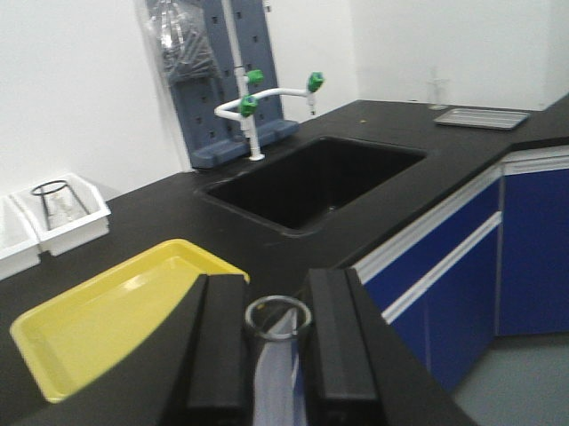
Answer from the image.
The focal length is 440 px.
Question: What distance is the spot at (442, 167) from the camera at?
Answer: Roughly 109 centimetres.

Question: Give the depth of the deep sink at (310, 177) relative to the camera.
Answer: Close to 145 centimetres.

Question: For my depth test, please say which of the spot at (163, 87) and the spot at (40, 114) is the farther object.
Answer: Looks like the spot at (163, 87).

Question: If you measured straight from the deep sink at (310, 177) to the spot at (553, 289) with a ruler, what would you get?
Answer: I get 83 centimetres.

